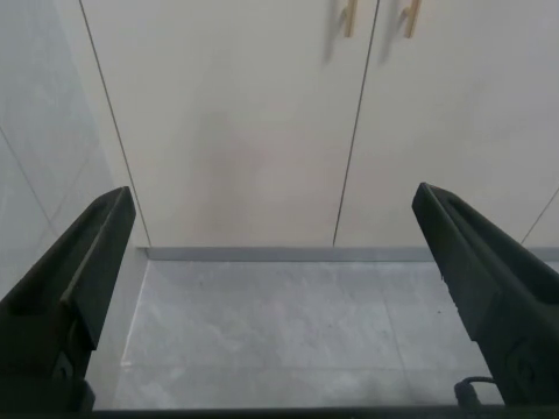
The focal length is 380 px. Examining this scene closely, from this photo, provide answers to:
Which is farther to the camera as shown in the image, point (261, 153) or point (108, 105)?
point (261, 153)

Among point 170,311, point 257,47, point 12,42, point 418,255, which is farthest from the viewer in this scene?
point 418,255

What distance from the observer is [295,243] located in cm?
82.8

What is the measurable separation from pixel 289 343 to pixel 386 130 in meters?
0.46

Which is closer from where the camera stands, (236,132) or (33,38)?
(33,38)

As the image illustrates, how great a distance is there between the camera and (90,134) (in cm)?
58.7

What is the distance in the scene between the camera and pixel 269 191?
2.386ft

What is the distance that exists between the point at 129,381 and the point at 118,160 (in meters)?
0.43

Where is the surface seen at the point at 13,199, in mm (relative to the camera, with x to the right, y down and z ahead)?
(-298, -11, 396)

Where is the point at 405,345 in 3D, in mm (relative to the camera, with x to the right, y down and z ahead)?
(261, 283, 804)

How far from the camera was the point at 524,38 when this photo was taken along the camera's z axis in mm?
570

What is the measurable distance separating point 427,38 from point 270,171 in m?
0.32

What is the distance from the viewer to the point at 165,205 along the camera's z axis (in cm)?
73.4

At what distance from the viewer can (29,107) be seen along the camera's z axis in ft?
1.40

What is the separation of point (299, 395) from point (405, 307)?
318 mm

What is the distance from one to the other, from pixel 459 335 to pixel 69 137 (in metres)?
0.84

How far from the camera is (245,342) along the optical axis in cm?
78.6

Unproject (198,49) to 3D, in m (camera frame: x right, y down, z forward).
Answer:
(-0.118, -0.233, 0.541)

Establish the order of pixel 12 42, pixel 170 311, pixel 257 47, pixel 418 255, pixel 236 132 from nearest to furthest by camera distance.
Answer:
pixel 12 42
pixel 257 47
pixel 236 132
pixel 170 311
pixel 418 255

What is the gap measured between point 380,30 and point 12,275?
0.56m

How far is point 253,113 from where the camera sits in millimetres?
615

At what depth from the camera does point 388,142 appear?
0.67 metres

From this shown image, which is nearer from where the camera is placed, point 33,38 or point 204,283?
point 33,38
